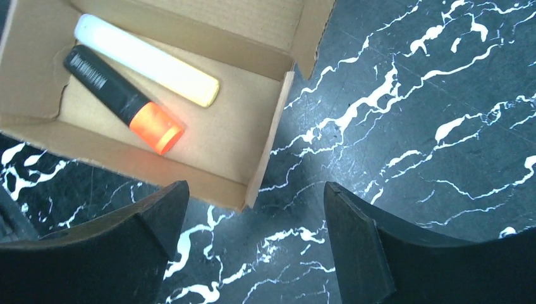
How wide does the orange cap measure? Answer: 0.035 m
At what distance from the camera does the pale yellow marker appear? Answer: 0.206 m
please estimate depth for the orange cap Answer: 0.207 m
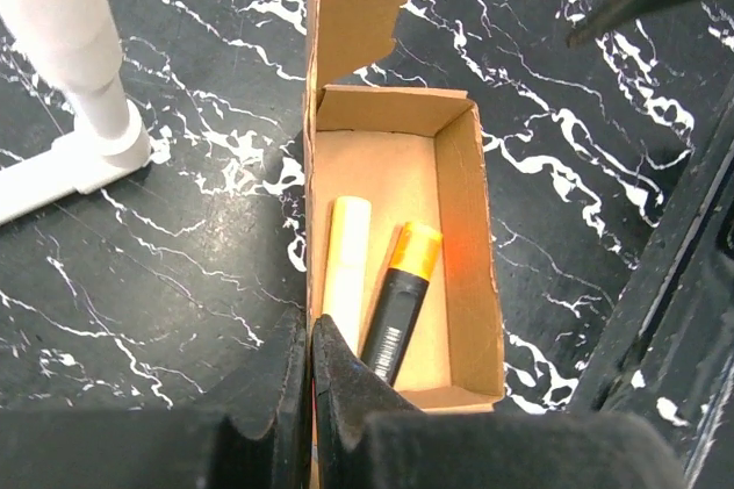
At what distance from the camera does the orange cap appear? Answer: 0.310 m
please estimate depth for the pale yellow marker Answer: 0.301 m
